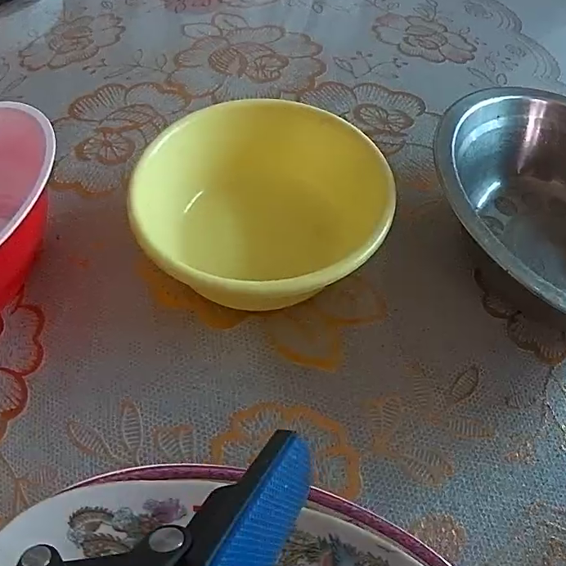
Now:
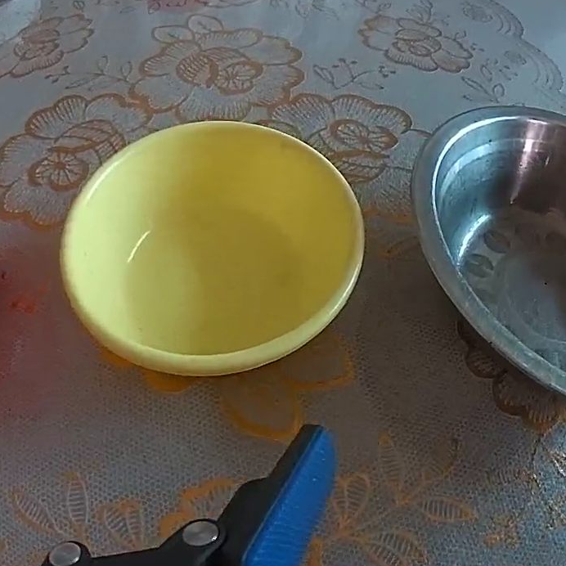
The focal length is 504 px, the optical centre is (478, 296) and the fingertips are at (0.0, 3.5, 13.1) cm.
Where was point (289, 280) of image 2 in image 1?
[325, 231]
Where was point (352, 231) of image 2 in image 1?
[384, 186]
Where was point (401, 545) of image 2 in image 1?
[431, 459]
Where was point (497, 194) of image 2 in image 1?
[506, 164]
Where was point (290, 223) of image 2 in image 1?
[325, 185]
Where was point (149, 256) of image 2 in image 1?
[201, 211]
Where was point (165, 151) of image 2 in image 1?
[213, 124]
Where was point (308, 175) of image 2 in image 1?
[343, 144]
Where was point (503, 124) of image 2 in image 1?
[509, 103]
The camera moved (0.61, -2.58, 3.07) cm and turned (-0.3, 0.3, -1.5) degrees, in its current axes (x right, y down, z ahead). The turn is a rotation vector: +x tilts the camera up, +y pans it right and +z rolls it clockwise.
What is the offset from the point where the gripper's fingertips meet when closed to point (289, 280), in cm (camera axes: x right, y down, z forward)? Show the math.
In image 1: (325, 231)
Lens distortion: small
Without the rotation = (325, 231) rotated by (0.3, -0.3, 1.5) degrees = (324, 224)
Parallax in y = 224 - 280 = -56 px
Pixels from centre = 224 - 296 = -72 px
Depth = (focal length * move down - pixels from centre * move ahead) / parallax = (504 * (-2.58) - (-72) * 3.07) / (-56) = (-1300.32 - (-221.04)) / (-56) = -1079.28 / (-56) = 19.3 cm
Right of the camera ≈ -7.6 cm
Down from the camera ≈ -0.6 cm
From the fingertips = (right, down, depth) - fingertips = (-7.6, -0.6, 19.3) - (0.0, 3.5, 13.1) = (-7.6, -4.1, 6.2) cm
Between the fingers? no
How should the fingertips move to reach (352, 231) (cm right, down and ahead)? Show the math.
In image 1: (384, 186)
Lens distortion: small
Without the rotation = (384, 186) rotated by (0.3, -0.3, 1.5) degrees = (384, 181)
Parallax in y = 181 - 231 = -50 px
Pixels from centre = 181 - 296 = -115 px
Depth = (focal length * move down - pixels from centre * move ahead) / parallax = (504 * (-2.58) - (-115) * 3.07) / (-50) = (-1300.32 - (-353.05)) / (-50) = -947.27 / (-50) = 18.9 cm
Right of the camera ≈ -4.9 cm
Down from the camera ≈ -2.5 cm
From the fingertips = (right, down, depth) - fingertips = (-4.9, -2.5, 18.9) - (0.0, 3.5, 13.1) = (-4.9, -6.0, 5.8) cm
Between the fingers? no
